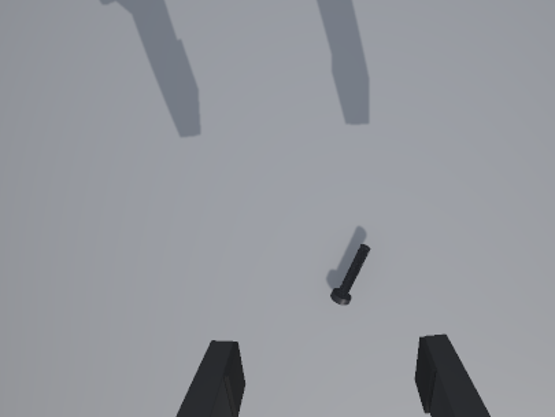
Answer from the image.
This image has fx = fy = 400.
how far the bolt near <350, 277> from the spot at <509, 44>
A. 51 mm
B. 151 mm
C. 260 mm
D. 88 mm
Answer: B
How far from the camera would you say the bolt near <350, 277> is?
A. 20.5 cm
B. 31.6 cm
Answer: A
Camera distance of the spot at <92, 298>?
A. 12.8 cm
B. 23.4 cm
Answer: B
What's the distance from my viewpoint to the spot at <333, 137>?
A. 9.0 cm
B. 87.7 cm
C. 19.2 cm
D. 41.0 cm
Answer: C
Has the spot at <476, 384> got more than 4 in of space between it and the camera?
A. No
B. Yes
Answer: B
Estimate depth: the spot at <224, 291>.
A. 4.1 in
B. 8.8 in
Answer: B
